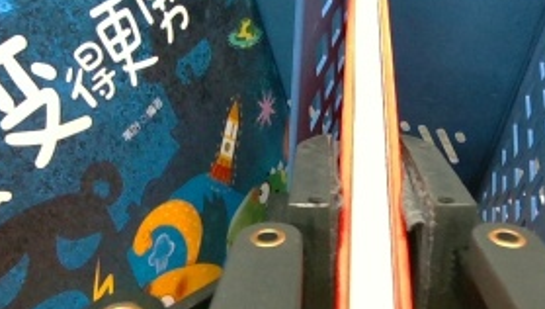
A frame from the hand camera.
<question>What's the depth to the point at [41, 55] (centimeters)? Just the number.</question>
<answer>12.9</answer>
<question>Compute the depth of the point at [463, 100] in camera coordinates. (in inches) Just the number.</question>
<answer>8.4</answer>
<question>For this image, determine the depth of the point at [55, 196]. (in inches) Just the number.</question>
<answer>5.5</answer>
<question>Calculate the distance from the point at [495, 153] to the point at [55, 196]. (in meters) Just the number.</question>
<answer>0.207</answer>
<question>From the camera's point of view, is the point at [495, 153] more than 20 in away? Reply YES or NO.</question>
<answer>NO</answer>
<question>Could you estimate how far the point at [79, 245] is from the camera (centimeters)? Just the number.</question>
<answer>14.9</answer>
